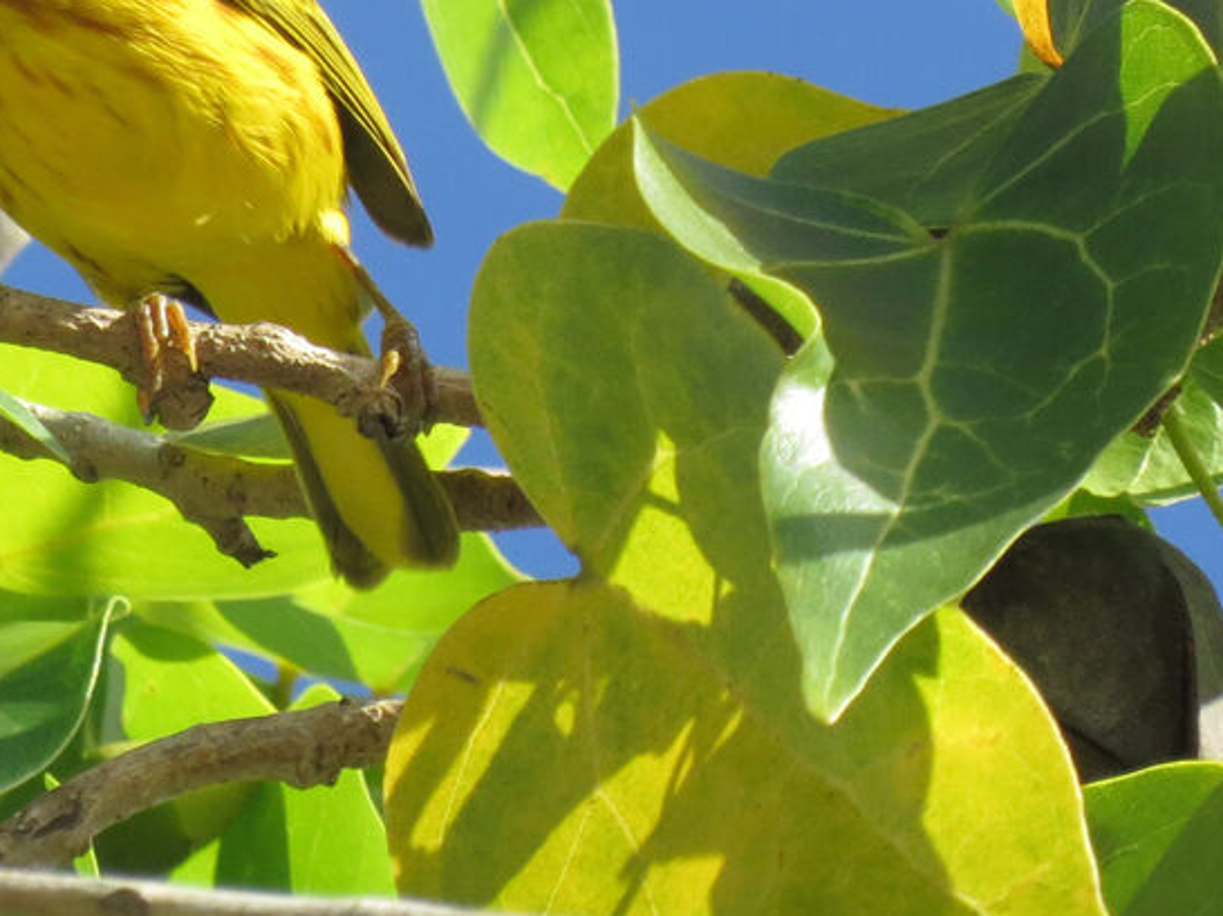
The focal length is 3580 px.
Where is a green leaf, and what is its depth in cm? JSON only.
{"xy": [964, 316], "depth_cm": 33.4}
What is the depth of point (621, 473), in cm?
35.2
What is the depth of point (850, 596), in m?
0.304
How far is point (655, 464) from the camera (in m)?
0.350
